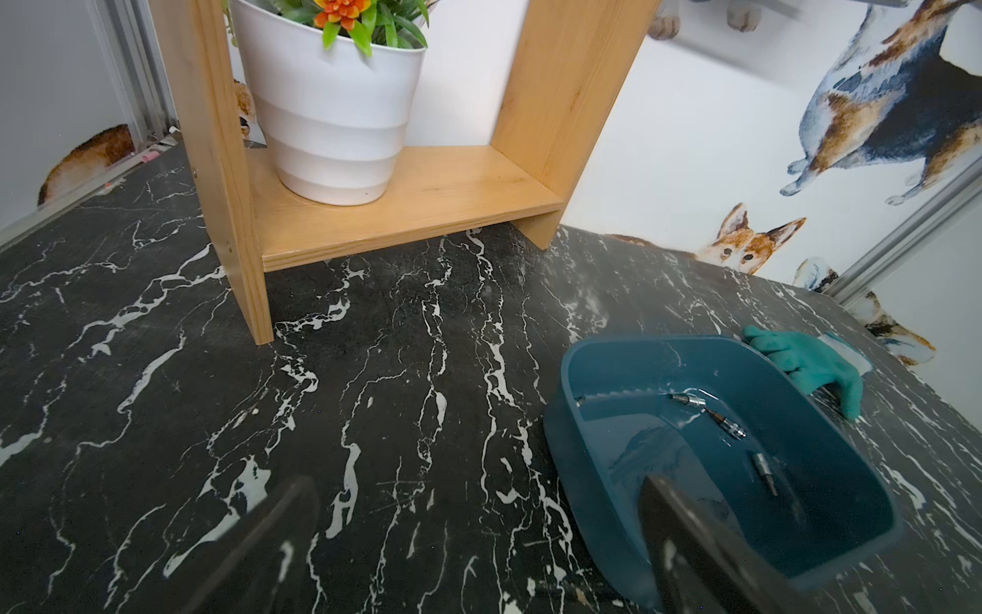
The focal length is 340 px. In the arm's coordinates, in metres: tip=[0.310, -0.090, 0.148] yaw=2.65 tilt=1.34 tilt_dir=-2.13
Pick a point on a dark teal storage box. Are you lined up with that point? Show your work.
Dark teal storage box: pixel (622, 433)
Spot straight below the gripper: (405, 605)
Gap right in the image ≈ 0.166 m
Gap up in the image ≈ 0.115 m
Image right, in the arm's axes = (cos(yaw), sin(yaw)) = (cos(2.65), sin(2.65)) = (-0.882, 0.472)
Image up, in the arm's axes = (-sin(yaw), cos(yaw)) = (-0.472, -0.882)
Move = gap right × image right + gap up × image up = 0.166 × (-0.882, 0.472) + 0.115 × (-0.472, -0.882) = (-0.201, -0.023) m
Target = tip + move = (0.310, -0.090) + (-0.201, -0.023) = (0.109, -0.113) m
Length of the move = √((-0.201)² + (-0.023)²) = 0.202 m
Lined up (within 0.02 m)? 0.202 ≥ 0.02, so no
